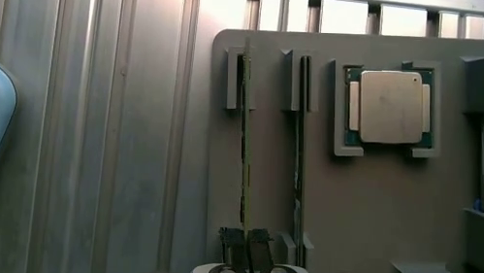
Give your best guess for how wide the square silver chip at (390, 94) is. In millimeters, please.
Somewhere near 38 millimeters.
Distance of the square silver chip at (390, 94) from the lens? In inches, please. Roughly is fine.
9 inches.
